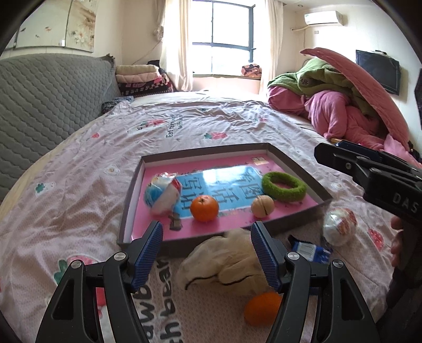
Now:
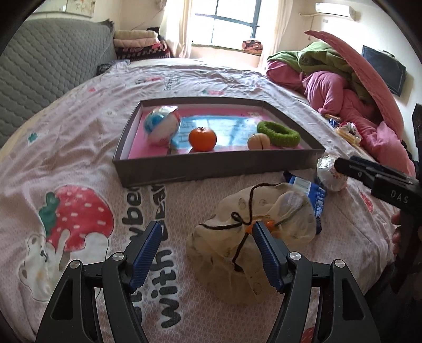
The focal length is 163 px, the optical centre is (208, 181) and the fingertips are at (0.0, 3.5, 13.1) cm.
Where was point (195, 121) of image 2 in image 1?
[198, 179]
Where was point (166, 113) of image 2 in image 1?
[165, 184]
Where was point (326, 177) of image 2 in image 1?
[333, 235]
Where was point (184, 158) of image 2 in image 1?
[185, 241]
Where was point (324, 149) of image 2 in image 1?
[331, 198]
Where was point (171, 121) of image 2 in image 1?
[171, 192]
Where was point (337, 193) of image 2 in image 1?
[345, 244]
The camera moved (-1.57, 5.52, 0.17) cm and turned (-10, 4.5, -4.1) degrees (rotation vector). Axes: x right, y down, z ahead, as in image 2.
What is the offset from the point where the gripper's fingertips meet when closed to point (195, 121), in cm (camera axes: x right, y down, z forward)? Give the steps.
In image 1: (198, 179)
Lens distortion: too large to triangulate
Depth by eye ~ 29.5 cm
Right of the camera ~ -2.4 cm
Down from the camera ~ -11.4 cm
From the fingertips = (right, down, depth) - fingertips = (-2.4, -11.4, 29.5) - (0.0, 3.5, 13.1) = (-2.4, -14.9, 16.4) cm
Is that point where the fingertips would close? no
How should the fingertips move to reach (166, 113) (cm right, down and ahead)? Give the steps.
In image 1: (165, 184)
Lens distortion: too large to triangulate
Depth by eye ~ 19.9 cm
Right of the camera ~ -5.6 cm
Down from the camera ~ -9.1 cm
From the fingertips = (right, down, depth) - fingertips = (-5.6, -9.1, 19.9) - (0.0, 3.5, 13.1) = (-5.6, -12.6, 6.8) cm
Is that point where the fingertips would close? no
